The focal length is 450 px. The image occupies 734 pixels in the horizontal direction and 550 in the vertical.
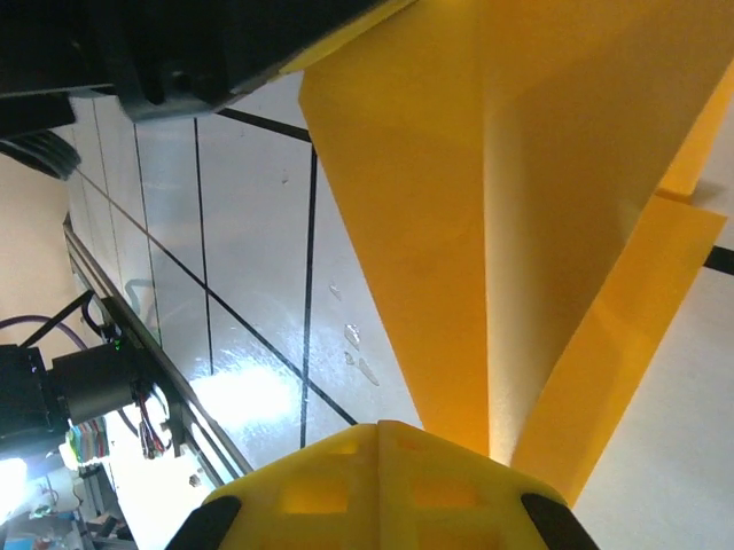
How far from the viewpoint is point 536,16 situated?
0.273 ft

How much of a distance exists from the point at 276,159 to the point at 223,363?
14.3cm

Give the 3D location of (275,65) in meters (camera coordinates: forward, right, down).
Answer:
(0.069, -0.014, -0.033)

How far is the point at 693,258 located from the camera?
0.255 feet

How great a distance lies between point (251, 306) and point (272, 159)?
76 millimetres

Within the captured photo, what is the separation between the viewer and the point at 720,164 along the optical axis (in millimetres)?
72

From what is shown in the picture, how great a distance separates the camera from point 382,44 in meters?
0.110

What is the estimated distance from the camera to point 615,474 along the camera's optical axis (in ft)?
0.321

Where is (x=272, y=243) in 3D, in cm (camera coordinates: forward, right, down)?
(18.9, -3.9, -1.5)

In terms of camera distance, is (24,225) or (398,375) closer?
(398,375)

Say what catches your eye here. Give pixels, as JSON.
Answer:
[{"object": "paper", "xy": [459, 172]}]

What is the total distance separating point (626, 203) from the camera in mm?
81

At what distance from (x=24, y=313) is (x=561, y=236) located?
29.45 inches

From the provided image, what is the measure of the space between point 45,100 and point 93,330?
48.2cm

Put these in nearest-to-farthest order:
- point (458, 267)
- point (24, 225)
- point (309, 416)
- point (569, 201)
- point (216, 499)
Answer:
point (216, 499) < point (569, 201) < point (458, 267) < point (309, 416) < point (24, 225)

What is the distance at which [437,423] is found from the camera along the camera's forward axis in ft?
0.423

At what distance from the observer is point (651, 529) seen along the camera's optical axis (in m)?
0.094
